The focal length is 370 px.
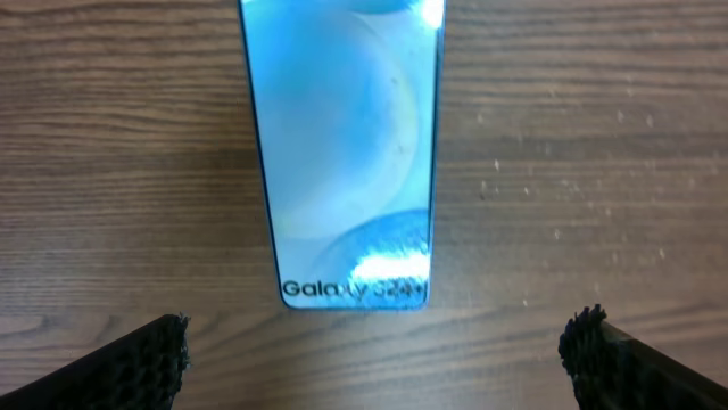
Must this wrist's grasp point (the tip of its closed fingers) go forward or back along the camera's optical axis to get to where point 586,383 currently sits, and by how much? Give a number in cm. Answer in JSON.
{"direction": "back", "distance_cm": 1.9}

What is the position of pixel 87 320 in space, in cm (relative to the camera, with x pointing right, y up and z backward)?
(-16.1, -6.6, -21.2)

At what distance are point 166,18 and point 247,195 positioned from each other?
0.079 m

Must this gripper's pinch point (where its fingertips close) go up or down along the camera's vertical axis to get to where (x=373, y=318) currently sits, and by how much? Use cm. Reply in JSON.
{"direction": "down", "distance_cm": 2.8}

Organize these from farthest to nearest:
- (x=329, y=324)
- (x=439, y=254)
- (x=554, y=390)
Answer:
(x=329, y=324)
(x=439, y=254)
(x=554, y=390)

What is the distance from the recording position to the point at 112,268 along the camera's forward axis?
196 mm

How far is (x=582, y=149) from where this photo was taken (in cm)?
16.1

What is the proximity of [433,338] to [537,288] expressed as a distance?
6.2 centimetres

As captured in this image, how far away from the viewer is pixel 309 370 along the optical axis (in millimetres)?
222

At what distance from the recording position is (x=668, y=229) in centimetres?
17.6

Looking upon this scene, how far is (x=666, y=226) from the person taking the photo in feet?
0.573

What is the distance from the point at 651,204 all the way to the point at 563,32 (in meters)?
0.091

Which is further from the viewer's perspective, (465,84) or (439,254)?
(439,254)

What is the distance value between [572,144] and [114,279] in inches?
9.44

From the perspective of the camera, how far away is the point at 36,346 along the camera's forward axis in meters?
0.222

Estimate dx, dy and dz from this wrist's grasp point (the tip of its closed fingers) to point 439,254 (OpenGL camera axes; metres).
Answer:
(0.038, 0.009, -0.090)

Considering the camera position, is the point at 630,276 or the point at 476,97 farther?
the point at 630,276

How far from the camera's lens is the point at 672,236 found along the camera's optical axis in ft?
0.580

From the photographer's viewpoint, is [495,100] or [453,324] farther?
[453,324]

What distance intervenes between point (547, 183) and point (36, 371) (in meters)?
0.319

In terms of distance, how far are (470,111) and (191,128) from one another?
0.122 m

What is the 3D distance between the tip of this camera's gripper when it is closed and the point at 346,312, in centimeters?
11.0

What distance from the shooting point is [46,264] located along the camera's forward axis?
7.76 inches

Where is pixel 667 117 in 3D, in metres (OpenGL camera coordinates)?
(0.128, 0.037, -0.154)

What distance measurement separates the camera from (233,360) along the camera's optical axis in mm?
220

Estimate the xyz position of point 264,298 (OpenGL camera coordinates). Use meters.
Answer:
(-0.055, -0.050, -0.200)

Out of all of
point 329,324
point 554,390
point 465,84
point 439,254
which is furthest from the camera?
point 329,324
